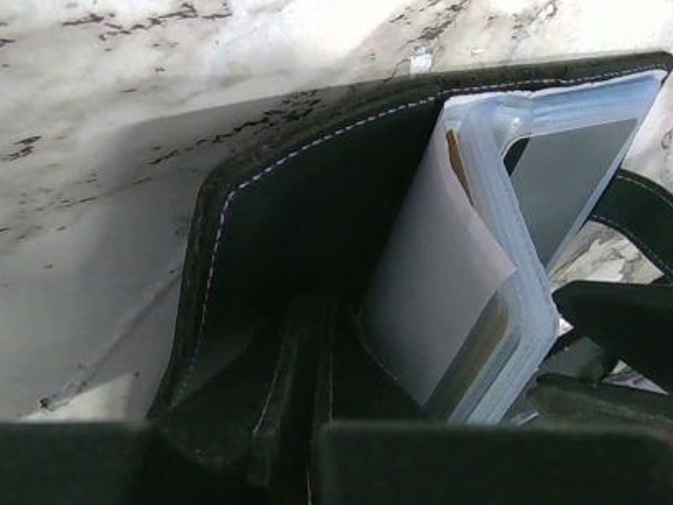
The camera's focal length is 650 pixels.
is the point at x=517, y=216 more distant from the lens than the point at x=35, y=196
Write 1 for yes and 0 for no. 1
How far are the point at x=328, y=9 and the point at x=517, y=216 from each other? Reply in plain English. The straight-line distance between the point at x=328, y=9 and the point at x=517, y=216 is 2 inches.
Please give distance of the point at x=611, y=109 from the point at x=35, y=196. Reply in plain English. In the real scene, the point at x=611, y=109 and the point at x=35, y=196 are separated by 5 inches, point to point.
